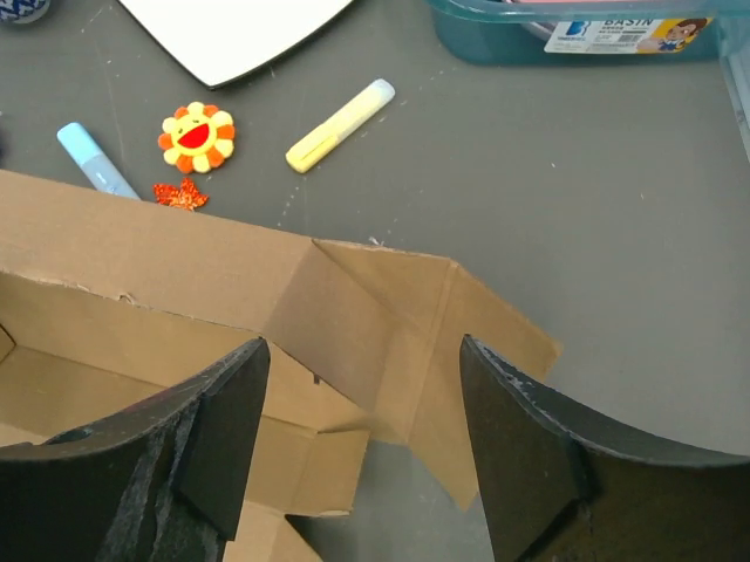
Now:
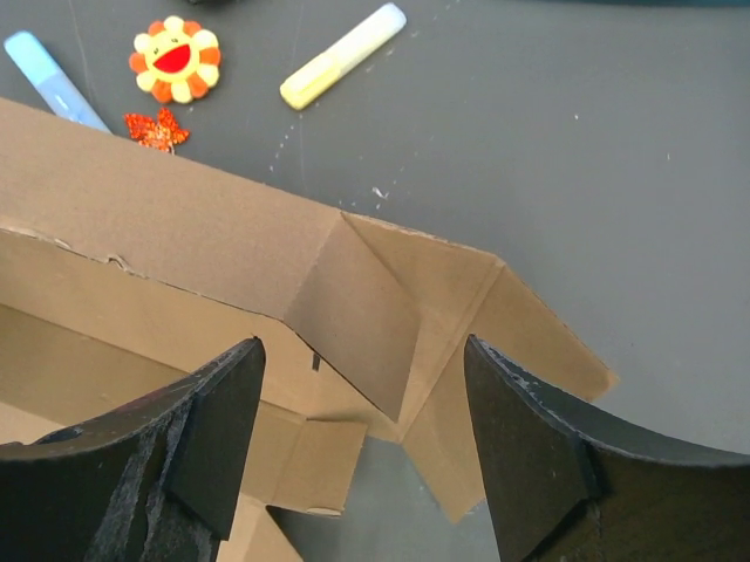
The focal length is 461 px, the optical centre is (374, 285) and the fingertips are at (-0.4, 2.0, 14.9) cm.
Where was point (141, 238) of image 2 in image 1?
[145, 277]
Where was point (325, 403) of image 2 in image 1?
[330, 415]
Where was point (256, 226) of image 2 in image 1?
[238, 258]
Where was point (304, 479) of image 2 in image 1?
[317, 487]
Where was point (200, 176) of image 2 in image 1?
[194, 221]
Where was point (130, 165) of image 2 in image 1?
[136, 219]
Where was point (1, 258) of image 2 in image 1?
[38, 308]
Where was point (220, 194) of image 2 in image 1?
[210, 235]
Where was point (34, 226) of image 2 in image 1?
[60, 276]
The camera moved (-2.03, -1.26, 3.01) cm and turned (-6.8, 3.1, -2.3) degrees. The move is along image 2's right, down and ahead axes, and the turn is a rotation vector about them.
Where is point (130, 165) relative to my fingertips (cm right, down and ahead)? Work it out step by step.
In image 1: (136, 219)
Lens distortion: too large to triangulate
Depth: about 17.2 cm
Right of the camera = (x - centre x) * depth / focal length = (130 - 374) * 17.2 / 461 = -9.1 cm
Down from the camera = (y - centre y) * depth / focal length = (165 - 285) * 17.2 / 461 = -4.5 cm
Offset = (right, down, depth) - fingertips = (-9.1, -4.5, 17.2) - (-0.4, 2.0, 14.9) = (-8.7, -6.5, 2.3) cm
Would closing now pinch that exact spot? no
